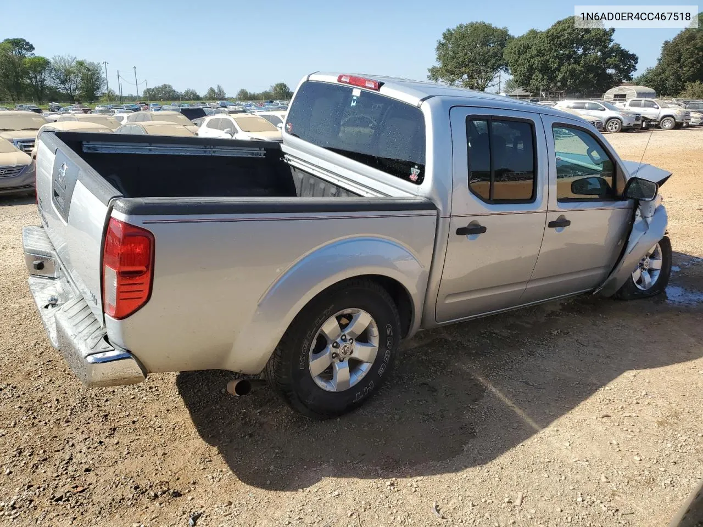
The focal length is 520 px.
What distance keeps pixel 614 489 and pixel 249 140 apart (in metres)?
3.71

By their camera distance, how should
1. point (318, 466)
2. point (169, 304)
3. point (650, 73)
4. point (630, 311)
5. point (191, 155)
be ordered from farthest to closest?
1. point (650, 73)
2. point (630, 311)
3. point (191, 155)
4. point (318, 466)
5. point (169, 304)

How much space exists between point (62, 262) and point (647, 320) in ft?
15.9

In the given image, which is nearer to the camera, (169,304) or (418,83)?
(169,304)

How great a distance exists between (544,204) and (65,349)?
10.3ft

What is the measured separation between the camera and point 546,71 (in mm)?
71625

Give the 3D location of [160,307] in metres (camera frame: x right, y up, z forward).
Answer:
(-0.84, -0.19, 2.28)

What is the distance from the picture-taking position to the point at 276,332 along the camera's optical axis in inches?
104

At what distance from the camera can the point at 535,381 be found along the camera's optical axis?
369 cm

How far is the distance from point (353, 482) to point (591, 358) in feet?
7.79

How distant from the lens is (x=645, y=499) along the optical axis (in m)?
2.63

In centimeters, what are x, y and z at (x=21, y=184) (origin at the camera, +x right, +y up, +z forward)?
(-627, 150, 982)

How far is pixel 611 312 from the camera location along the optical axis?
4965 mm

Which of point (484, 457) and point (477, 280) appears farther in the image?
point (477, 280)

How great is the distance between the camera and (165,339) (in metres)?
2.37

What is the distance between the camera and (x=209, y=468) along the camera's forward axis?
8.87 ft

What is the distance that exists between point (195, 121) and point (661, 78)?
67437 millimetres

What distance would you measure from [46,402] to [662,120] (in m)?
35.9

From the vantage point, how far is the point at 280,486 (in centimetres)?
261

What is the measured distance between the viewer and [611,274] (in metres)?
4.62

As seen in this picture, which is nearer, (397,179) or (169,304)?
(169,304)

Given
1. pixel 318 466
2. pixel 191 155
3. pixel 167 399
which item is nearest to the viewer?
pixel 318 466

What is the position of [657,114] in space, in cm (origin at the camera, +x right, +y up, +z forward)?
(1842, 897, 3106)
